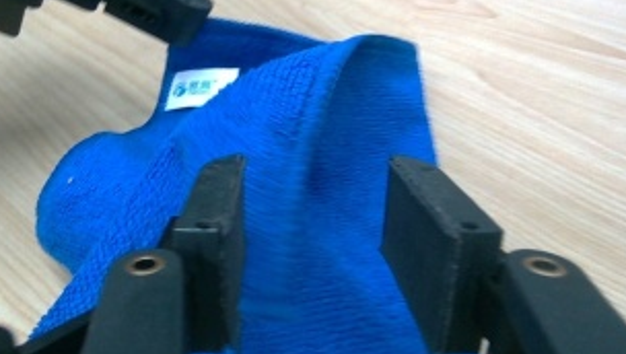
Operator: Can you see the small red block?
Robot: No
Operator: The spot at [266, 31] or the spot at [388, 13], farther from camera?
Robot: The spot at [388, 13]
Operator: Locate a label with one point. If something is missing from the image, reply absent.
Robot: [198, 89]
